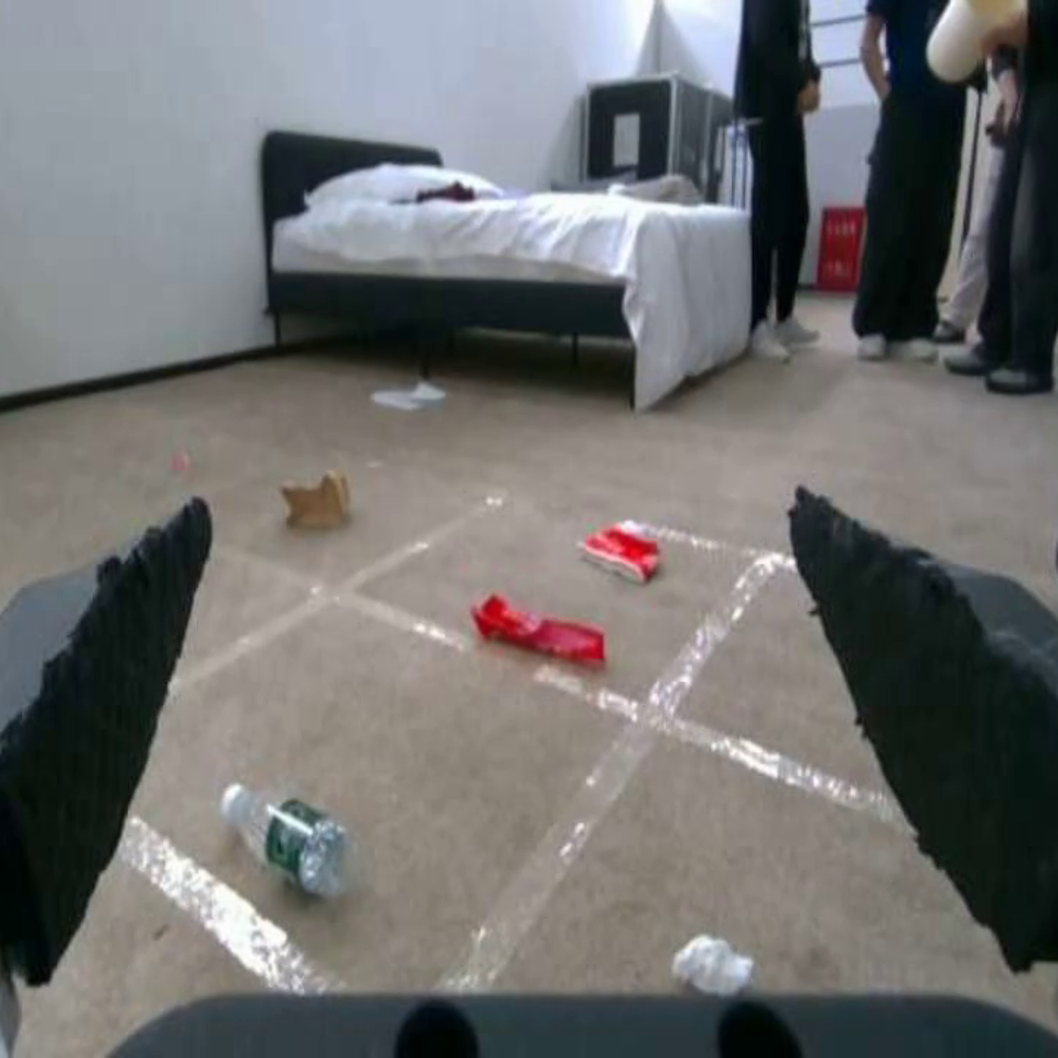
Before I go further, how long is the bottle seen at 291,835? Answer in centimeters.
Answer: 16.3 cm
